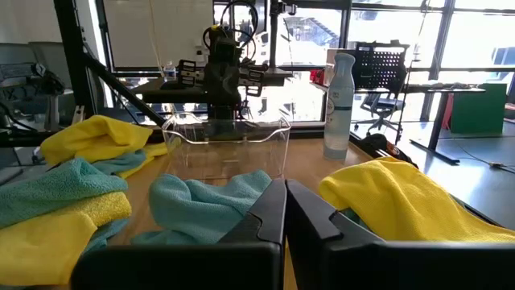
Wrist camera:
**Question:** Is the left half of the image free of the teal towel at (36, 196)?
[A] no [B] yes
**Answer:** [A] no

**Question:** Where should a highlight box go to cover the teal towel at (36, 196), right or left?
[A] right [B] left
**Answer:** [B] left

**Question:** To push the bright yellow fuzzy towel at (43, 242) off the farther of the photo's left and right edges, which side of it do I poke, right or left?
[A] left [B] right
**Answer:** [A] left

**Question:** Dragging the bright yellow fuzzy towel at (43, 242) to the left in the image: toward the centre or away from the centre?
[A] toward the centre [B] away from the centre
**Answer:** [B] away from the centre

